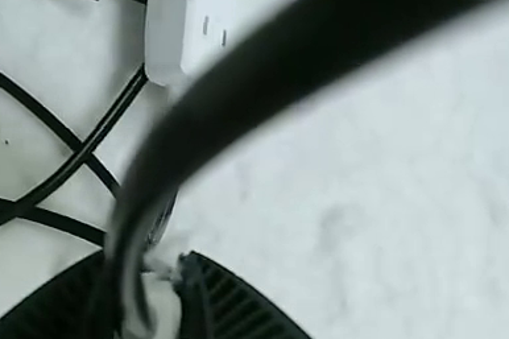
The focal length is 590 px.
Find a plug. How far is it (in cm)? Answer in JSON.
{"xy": [191, 16], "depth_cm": 20.0}
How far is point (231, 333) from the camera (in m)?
0.109
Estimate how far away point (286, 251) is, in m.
0.216
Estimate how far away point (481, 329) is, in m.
0.216
